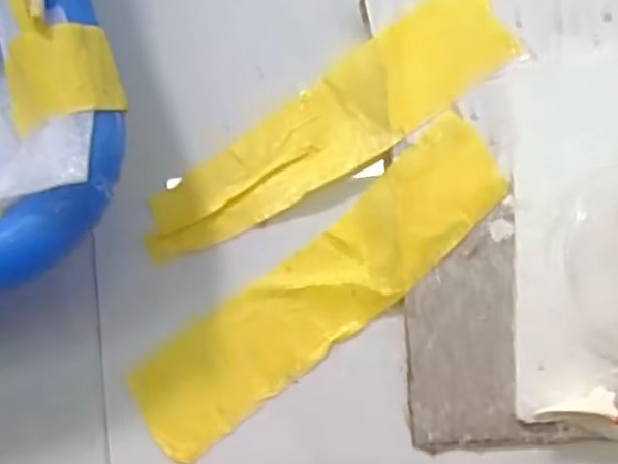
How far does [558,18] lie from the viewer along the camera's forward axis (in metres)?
0.16

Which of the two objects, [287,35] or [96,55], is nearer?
[96,55]

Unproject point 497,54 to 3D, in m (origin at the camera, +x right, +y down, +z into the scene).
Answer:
(0.038, -0.036, 0.152)

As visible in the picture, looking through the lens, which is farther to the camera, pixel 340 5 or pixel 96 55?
pixel 340 5

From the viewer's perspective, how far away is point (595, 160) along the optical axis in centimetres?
14.8

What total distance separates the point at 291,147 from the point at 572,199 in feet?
0.18

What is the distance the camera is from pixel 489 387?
0.14 m

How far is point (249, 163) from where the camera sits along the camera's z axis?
151 millimetres

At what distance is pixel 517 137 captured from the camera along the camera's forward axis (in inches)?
5.87

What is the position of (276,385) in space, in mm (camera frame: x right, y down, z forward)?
(-6, 30, 144)

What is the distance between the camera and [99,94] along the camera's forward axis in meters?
0.12

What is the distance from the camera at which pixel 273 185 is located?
0.15 metres

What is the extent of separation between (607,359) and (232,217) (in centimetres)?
7.7

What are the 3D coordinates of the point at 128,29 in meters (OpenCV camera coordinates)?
(-0.037, -0.042, 0.153)

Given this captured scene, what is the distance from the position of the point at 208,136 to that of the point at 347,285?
4.1 cm

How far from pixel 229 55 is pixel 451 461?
0.304ft

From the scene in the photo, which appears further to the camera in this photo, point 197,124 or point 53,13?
point 197,124

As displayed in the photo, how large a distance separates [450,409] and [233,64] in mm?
82

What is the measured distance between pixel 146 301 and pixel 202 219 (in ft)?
0.07

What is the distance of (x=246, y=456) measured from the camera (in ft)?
0.46

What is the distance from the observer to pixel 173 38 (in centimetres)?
15.4
